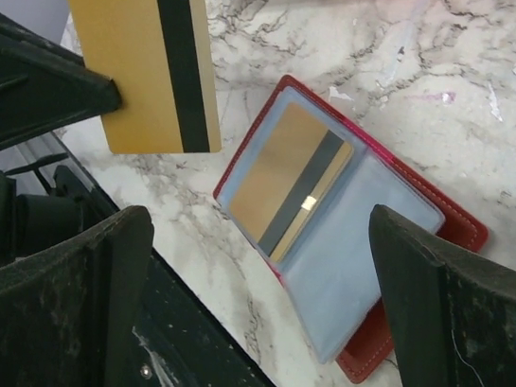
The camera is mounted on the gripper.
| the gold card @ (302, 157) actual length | 8.6 centimeters. |
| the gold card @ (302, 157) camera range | 24.4 centimeters. |
